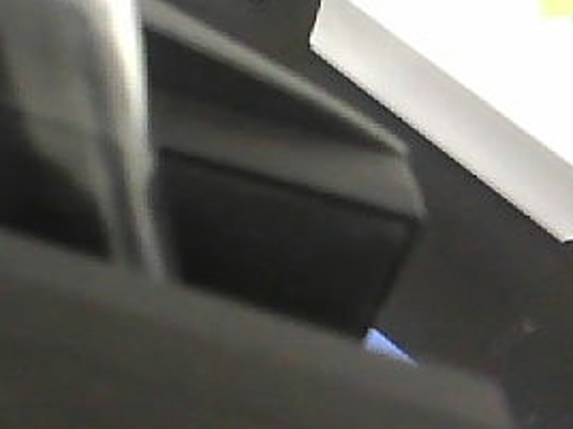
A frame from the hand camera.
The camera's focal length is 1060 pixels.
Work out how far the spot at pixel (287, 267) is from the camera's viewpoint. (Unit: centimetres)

10.2 cm

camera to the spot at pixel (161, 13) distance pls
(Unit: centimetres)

10.9 cm

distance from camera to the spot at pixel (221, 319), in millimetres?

60 mm

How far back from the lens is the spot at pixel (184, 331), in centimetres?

5.6 cm

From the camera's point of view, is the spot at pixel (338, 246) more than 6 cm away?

yes

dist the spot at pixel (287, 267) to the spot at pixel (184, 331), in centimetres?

4.6 cm

